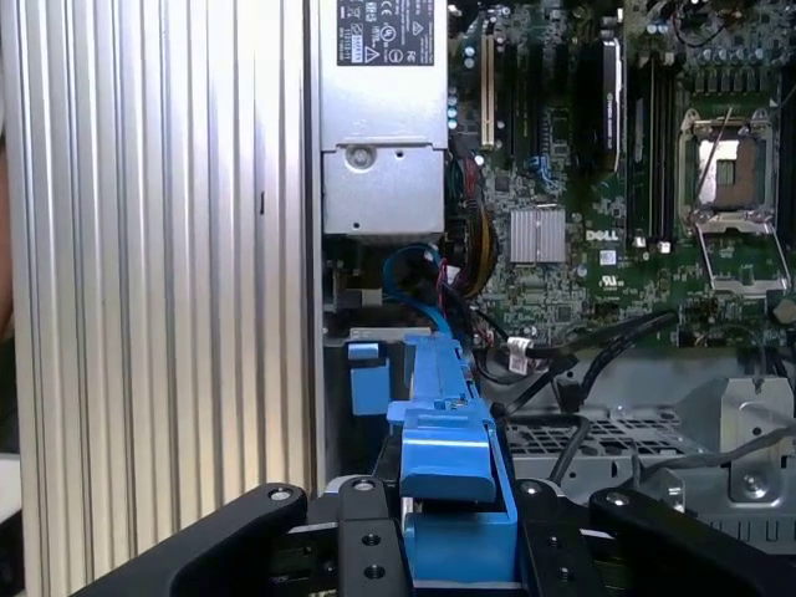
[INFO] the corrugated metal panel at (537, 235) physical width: 43 millimetres
